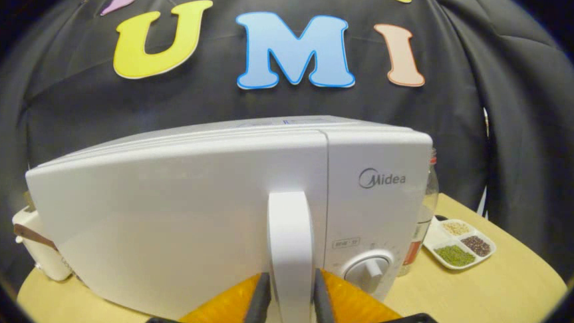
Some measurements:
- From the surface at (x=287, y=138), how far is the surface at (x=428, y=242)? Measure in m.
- 0.400 m.
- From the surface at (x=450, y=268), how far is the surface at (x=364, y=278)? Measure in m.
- 0.274 m.
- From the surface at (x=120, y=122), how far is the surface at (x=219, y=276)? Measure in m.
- 0.658 m.
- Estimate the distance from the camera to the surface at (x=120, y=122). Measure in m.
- 0.511 m.
